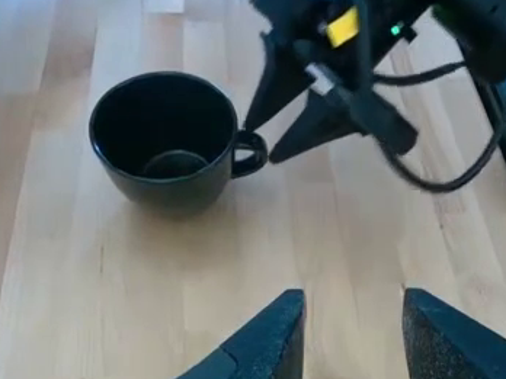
<question>If you packed items into a bag while scanning the picture left to right, would the handle at pixel (x=250, y=141) go in after the black-inside mug at pixel (x=169, y=138)?</question>
<answer>Yes.</answer>
<question>If the robot clears objects from right to left in the image, which does it pick first, the black-inside mug at pixel (x=169, y=138) or the handle at pixel (x=250, y=141)?</question>
<answer>The handle.</answer>
